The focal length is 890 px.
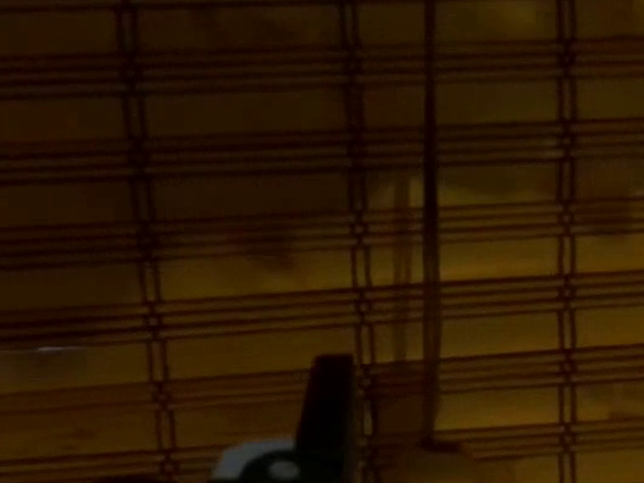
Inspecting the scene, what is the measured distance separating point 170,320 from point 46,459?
1.75 inches

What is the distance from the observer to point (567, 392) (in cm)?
21.4

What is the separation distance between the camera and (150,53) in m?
0.204

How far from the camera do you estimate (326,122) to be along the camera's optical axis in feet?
0.676

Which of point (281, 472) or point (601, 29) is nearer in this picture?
point (281, 472)

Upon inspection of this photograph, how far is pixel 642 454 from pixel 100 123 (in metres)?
0.152

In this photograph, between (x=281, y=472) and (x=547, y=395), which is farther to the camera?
(x=547, y=395)

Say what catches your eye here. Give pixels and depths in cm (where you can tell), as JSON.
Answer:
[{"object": "dark-looking cord", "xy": [428, 201]}, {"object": "pale knob", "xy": [434, 478], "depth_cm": 21.3}]

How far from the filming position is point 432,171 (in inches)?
8.17

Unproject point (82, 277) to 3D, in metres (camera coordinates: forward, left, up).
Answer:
(0.210, 0.054, -0.008)

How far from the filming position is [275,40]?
0.204 meters

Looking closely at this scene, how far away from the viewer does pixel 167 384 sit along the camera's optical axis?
0.213 metres

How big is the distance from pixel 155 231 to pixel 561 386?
103mm

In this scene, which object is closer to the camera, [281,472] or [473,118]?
[281,472]

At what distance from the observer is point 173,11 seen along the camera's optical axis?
203mm

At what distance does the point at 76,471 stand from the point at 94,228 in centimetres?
5.8

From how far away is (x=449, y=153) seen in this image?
0.679 feet

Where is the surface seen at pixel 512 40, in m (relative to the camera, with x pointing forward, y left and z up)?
(0.204, -0.044, 0.046)
